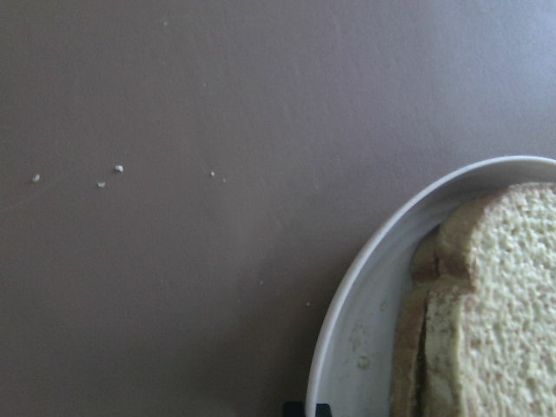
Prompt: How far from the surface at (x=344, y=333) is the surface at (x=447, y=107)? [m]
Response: 0.120 metres

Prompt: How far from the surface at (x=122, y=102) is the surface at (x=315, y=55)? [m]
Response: 0.085 metres

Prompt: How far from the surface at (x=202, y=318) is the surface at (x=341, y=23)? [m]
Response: 0.144 metres

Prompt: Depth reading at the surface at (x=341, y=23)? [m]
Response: 0.185 metres

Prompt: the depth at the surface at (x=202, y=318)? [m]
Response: 0.160 metres

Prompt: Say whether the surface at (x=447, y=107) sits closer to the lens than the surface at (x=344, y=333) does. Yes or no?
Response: no

